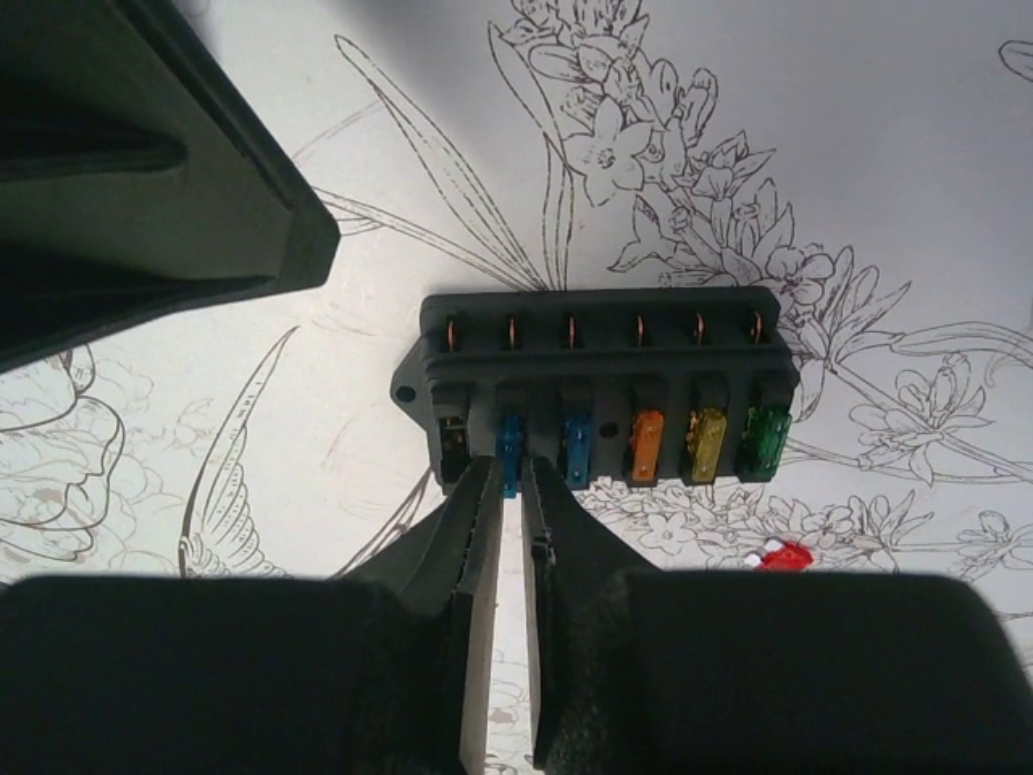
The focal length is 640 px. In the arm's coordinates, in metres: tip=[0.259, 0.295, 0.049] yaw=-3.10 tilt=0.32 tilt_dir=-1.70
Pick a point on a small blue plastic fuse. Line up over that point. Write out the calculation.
Small blue plastic fuse: at (510, 435)
Going straight down, the gripper lands at: (497, 460)
Offset right in the image ~ 0.003 m
Offset up in the image ~ 0.005 m
Image right, in the arm's axes = (cos(yaw), sin(yaw)) = (cos(-3.10), sin(-3.10)) = (-0.999, -0.042)
Image up, in the arm's axes = (-sin(yaw), cos(yaw)) = (0.042, -0.999)
Move = offset right * image right + offset up * image up = 0.003 * (-0.999, -0.042) + 0.005 * (0.042, -0.999) = (-0.003, -0.005) m
Goal = tip + move = (0.259, 0.295) + (-0.003, -0.005) = (0.256, 0.290) m
Distance to move = sqrt((-0.003)**2 + (-0.005)**2) = 0.006 m
Lined up before moving (within 0.02 m)? 0.006 < 0.02, so yes
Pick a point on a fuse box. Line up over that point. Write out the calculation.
Fuse box: at (639, 388)
Going straight down, the gripper lands at: (497, 460)
Offset right in the image ~ 0.035 m
Offset up in the image ~ 0.015 m
Image right, in the arm's axes = (cos(yaw), sin(yaw)) = (cos(-3.10), sin(-3.10)) = (-0.999, -0.042)
Image up, in the arm's axes = (-sin(yaw), cos(yaw)) = (0.042, -0.999)
Move = offset right * image right + offset up * image up = 0.035 * (-0.999, -0.042) + 0.015 * (0.042, -0.999) = (-0.034, -0.016) m
Goal = tip + move = (0.259, 0.295) + (-0.034, -0.016) = (0.225, 0.279) m
Distance to move = sqrt((-0.034)**2 + (-0.016)**2) = 0.038 m
Lined up before moving (within 0.02 m)? 0.038 >= 0.02, so no
